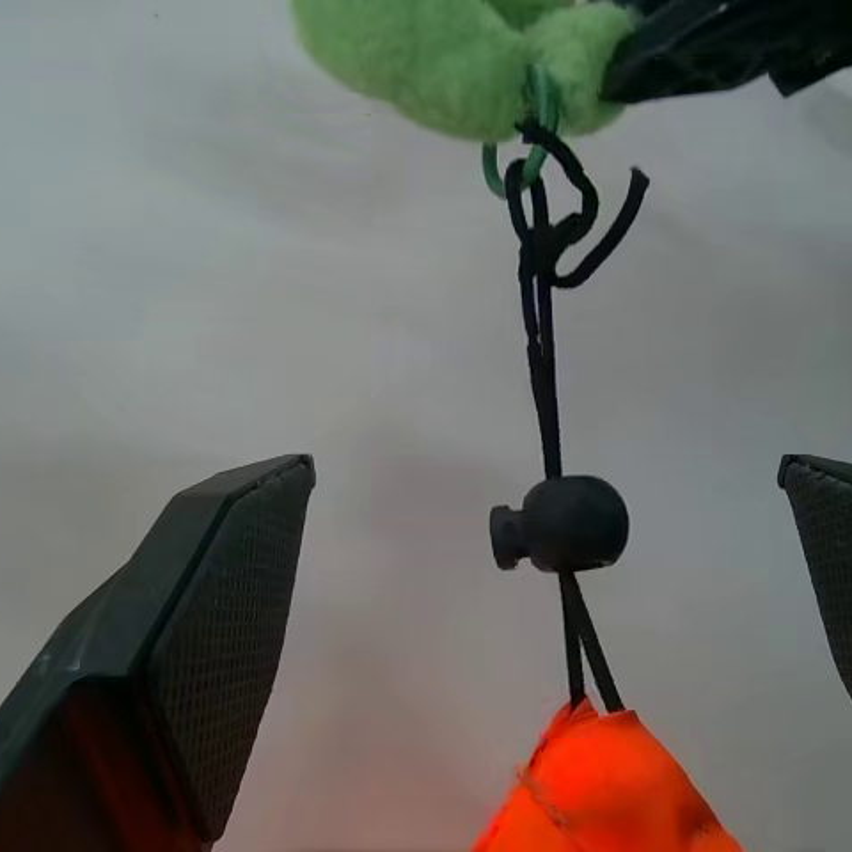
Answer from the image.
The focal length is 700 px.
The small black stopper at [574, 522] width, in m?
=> 0.013 meters
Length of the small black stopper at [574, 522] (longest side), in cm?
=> 2.0 centimeters
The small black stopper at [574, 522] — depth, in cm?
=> 9.6 centimeters
